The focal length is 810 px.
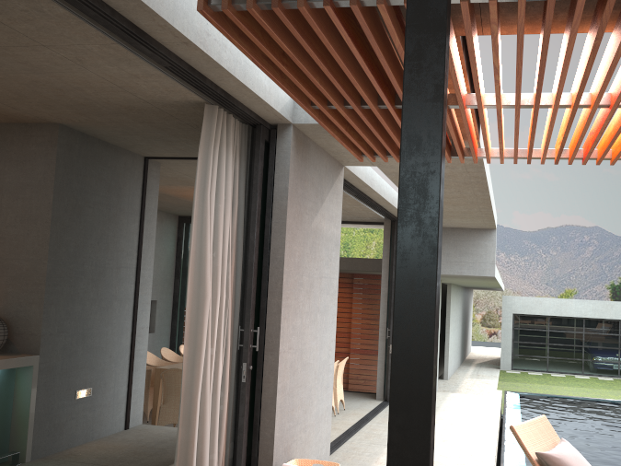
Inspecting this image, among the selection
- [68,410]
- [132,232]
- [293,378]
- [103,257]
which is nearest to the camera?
[293,378]

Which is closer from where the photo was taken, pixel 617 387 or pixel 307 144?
pixel 307 144

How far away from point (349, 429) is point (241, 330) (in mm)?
5278

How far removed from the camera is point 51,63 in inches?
205

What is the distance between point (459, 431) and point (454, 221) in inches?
165

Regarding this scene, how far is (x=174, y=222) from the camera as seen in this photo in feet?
53.8

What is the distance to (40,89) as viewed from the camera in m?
5.96

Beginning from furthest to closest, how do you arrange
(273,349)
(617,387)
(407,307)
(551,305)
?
1. (551,305)
2. (617,387)
3. (273,349)
4. (407,307)

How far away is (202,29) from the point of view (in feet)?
15.5

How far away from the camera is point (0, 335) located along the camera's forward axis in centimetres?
694

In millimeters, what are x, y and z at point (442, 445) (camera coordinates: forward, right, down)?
(10633, 1719, 2750)

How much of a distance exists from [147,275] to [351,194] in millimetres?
3433

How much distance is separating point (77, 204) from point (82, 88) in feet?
6.47

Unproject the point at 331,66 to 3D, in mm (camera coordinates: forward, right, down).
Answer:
(4399, 115, -903)

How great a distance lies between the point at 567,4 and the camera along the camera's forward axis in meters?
3.69

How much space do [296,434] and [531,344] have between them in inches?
983

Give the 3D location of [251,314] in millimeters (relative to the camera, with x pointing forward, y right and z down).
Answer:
(6506, -470, 649)

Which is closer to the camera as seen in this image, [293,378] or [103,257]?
[293,378]

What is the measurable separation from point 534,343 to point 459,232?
53.3ft

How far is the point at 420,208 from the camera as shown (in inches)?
93.7

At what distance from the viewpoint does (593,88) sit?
4767 millimetres

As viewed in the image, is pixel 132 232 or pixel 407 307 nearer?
pixel 407 307

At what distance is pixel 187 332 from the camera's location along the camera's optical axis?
5951 millimetres
